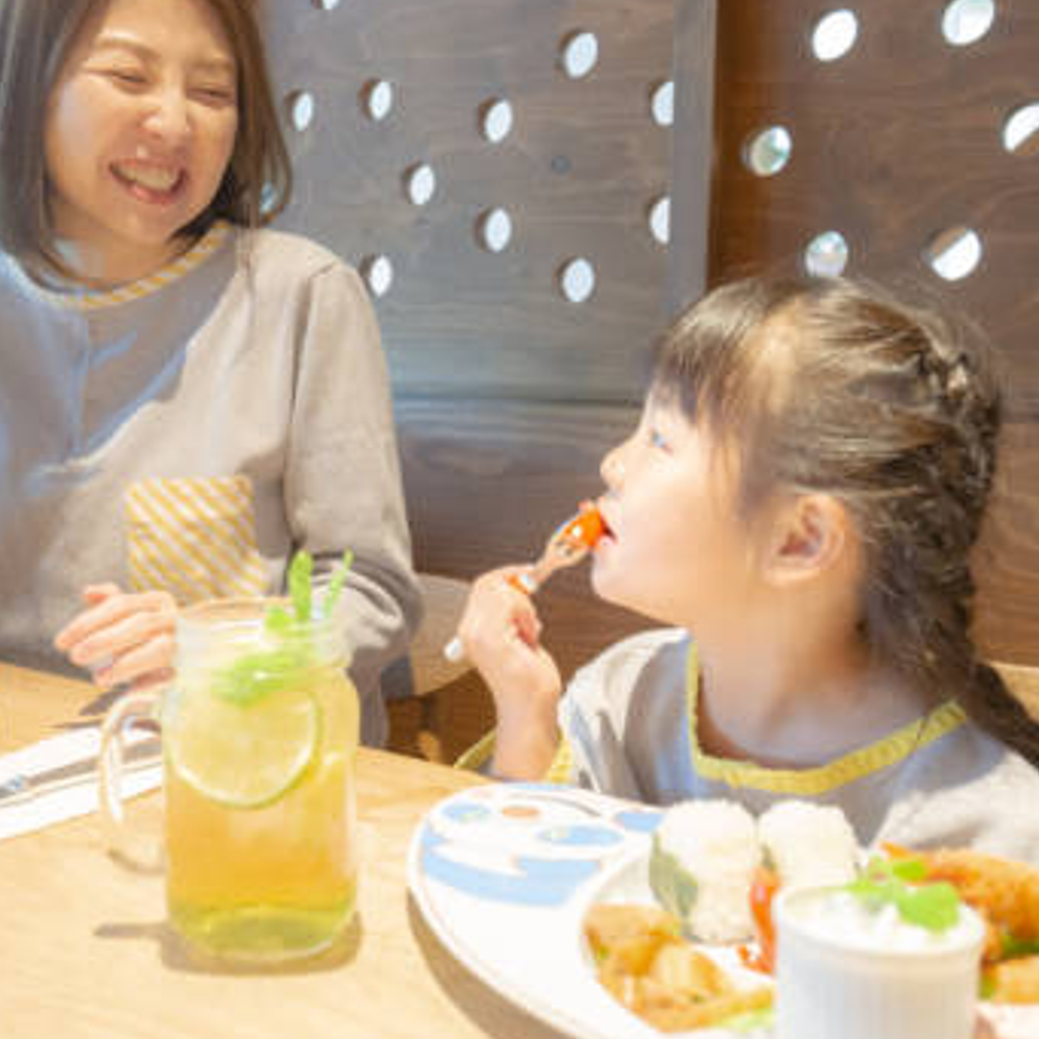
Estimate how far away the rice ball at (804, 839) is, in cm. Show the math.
Opposite edges: (760, 845), (862, 845)
True span ≈ 5.2 cm
Span in pixels = 862 - 760 = 102 px
Focal length ≈ 1290 px
Distance from the camera = focal length * true span / span in pixels = 1290 * 5.2 / 102 = 65.8 cm
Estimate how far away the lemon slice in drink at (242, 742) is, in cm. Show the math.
Opposite edges: (162, 749), (318, 749)
True span ≈ 8.2 cm
Span in pixels = 318 - 162 = 156 px
Distance from the camera = focal length * true span / span in pixels = 1290 * 8.2 / 156 = 67.8 cm
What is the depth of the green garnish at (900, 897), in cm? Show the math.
Opposite edges: (860, 871), (962, 912)
True span ≈ 4.5 cm
Span in pixels = sqrt((962 - 860)^2 + (912 - 871)^2) = 110 px
Distance from the camera = focal length * true span / span in pixels = 1290 * 4.5 / 110 = 52.8 cm
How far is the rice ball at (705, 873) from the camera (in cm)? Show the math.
Opposite edges: (705, 799), (706, 945)
True span ≈ 7.8 cm
Span in pixels = sqrt((706 - 705)^2 + (945 - 799)^2) = 146 px
Distance from the camera = focal length * true span / span in pixels = 1290 * 7.8 / 146 = 68.9 cm
